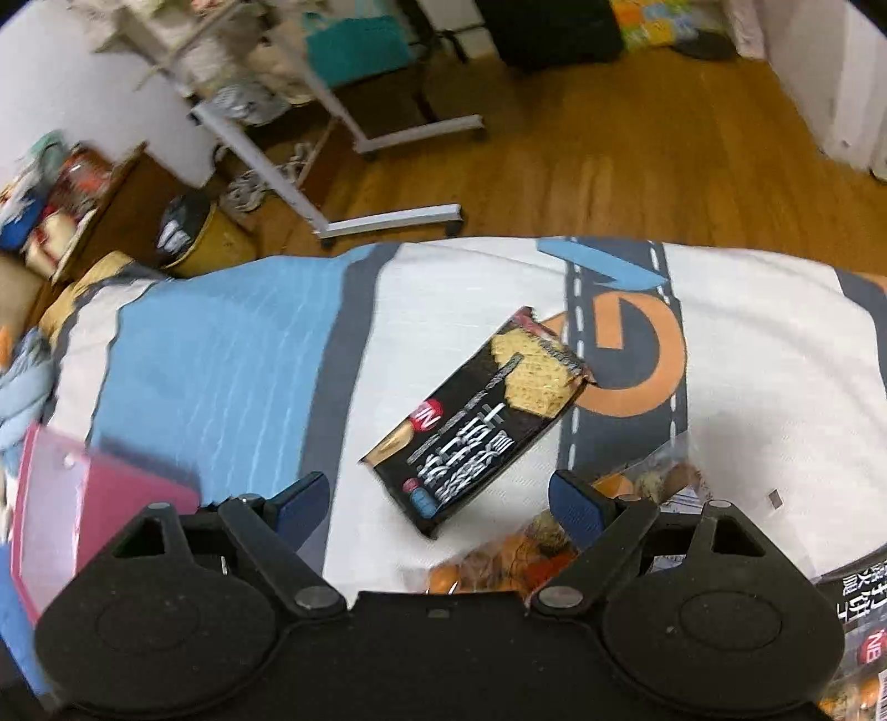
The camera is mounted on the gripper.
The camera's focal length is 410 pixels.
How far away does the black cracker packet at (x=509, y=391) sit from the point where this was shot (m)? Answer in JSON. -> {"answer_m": 0.195}
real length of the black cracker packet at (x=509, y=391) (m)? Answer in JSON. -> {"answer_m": 0.112}
